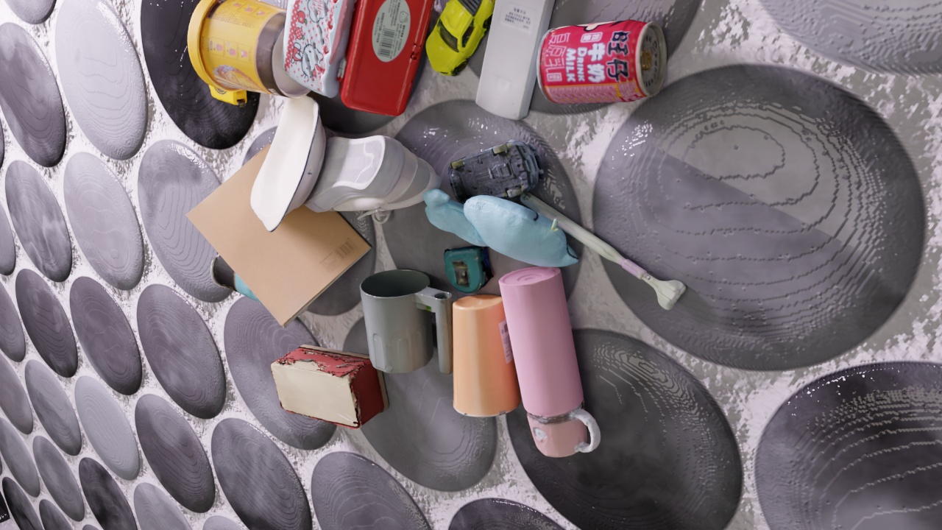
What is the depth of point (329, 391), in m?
0.914
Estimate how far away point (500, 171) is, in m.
0.683
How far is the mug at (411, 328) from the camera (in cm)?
80.7
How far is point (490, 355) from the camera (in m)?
0.722
